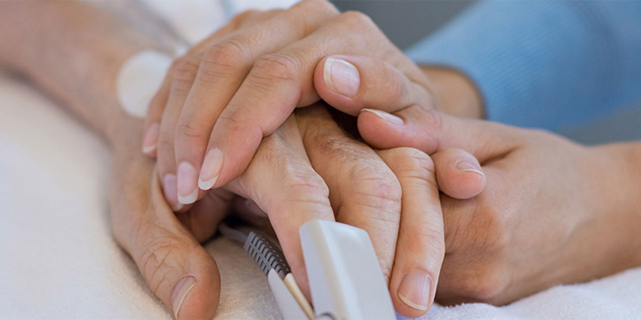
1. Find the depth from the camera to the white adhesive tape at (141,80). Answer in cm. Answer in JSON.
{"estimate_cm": 37.8}
